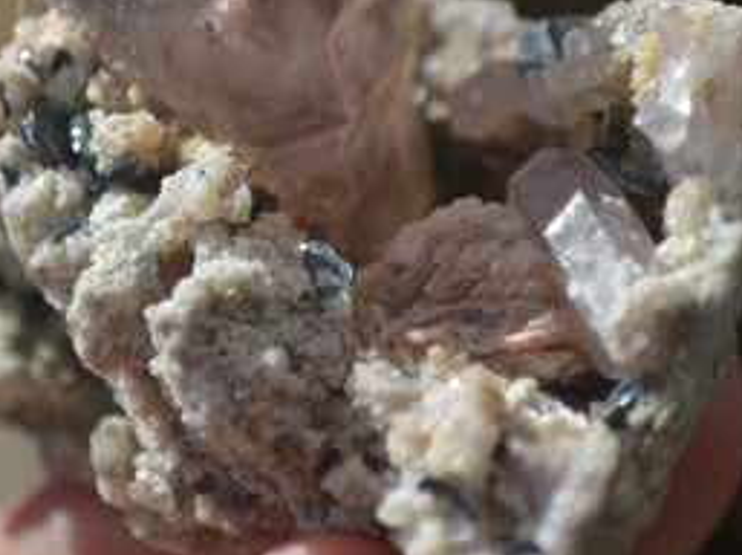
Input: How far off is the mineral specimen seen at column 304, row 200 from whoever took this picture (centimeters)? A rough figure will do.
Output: 13
